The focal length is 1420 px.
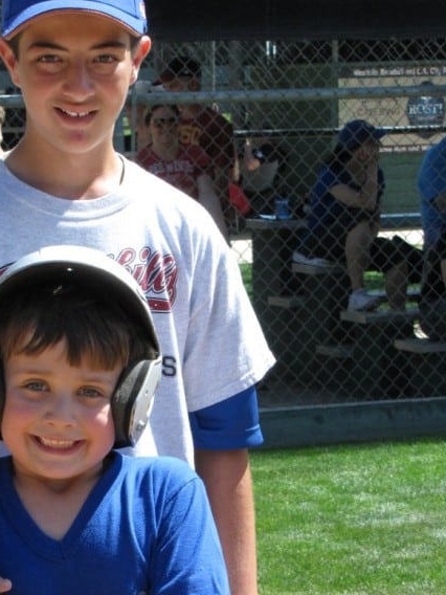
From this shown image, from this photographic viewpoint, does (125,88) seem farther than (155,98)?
No

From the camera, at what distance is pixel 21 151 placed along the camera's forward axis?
2111 mm

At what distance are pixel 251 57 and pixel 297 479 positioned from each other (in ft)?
11.9

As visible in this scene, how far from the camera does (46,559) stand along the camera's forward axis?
1800 millimetres

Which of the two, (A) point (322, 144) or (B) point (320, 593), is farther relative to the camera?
(A) point (322, 144)

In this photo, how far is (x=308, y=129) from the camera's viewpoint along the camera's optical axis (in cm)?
975

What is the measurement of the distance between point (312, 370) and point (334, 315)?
1.47 feet

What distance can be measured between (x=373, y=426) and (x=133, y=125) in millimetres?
2138

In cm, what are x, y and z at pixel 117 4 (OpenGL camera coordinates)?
(-15, 42, -205)

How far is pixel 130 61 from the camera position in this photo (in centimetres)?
213

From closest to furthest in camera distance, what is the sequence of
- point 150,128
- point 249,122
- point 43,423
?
point 43,423
point 150,128
point 249,122

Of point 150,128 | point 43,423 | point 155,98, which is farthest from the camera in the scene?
point 150,128

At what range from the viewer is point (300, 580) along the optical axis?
18.0 ft

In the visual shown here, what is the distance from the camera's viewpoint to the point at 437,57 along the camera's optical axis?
33.5ft

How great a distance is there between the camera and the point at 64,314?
184 centimetres

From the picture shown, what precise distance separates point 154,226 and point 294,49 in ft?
26.1

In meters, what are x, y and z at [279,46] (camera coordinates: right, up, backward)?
(0.38, 1.72, -9.93)

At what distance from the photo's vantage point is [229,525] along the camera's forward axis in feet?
7.21

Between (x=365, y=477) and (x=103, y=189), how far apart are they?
5127mm

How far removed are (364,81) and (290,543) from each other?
8202 mm

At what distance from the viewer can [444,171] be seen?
8860mm

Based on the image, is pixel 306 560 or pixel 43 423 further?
pixel 306 560

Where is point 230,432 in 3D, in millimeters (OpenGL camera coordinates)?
(12, -209, -2214)
